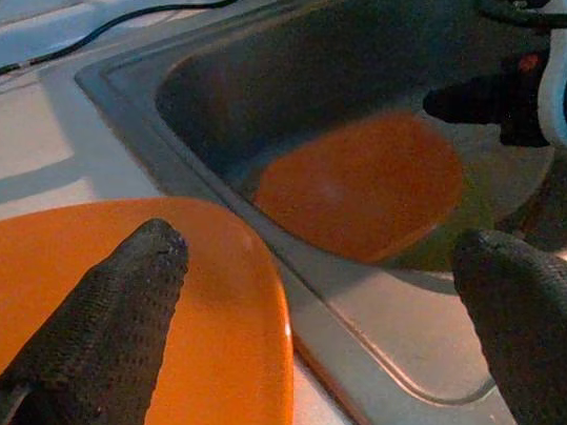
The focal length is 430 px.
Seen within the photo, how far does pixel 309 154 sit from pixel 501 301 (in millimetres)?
383

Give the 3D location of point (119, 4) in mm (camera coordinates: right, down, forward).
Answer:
(-172, -217, 441)

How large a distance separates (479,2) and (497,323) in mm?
199

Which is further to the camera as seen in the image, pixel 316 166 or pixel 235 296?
pixel 316 166

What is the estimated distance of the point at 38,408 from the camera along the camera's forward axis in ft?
0.18

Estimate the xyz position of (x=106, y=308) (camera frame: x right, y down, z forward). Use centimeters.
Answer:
(-2.8, 1.5, 6.6)

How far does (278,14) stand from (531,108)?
29.0 cm

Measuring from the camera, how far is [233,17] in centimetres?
45.5

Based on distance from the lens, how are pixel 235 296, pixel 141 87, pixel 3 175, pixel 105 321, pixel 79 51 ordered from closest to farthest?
1. pixel 105 321
2. pixel 235 296
3. pixel 3 175
4. pixel 141 87
5. pixel 79 51

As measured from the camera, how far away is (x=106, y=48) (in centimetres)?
42.5

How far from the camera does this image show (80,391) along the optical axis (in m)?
0.06

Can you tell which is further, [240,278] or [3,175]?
[3,175]

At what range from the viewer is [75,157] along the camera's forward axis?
29.5cm

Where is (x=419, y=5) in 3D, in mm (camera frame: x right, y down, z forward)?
(169, -258, 530)

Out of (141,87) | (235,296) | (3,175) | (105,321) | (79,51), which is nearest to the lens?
(105,321)

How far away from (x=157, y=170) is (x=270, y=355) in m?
0.16

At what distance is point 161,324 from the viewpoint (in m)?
0.08

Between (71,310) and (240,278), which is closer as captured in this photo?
(71,310)

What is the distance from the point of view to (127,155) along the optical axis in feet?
0.95

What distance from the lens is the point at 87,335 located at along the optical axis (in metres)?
0.06

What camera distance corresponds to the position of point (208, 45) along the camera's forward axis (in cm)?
41.6

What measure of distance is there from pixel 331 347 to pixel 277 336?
2.4 cm

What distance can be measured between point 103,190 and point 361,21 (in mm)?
385
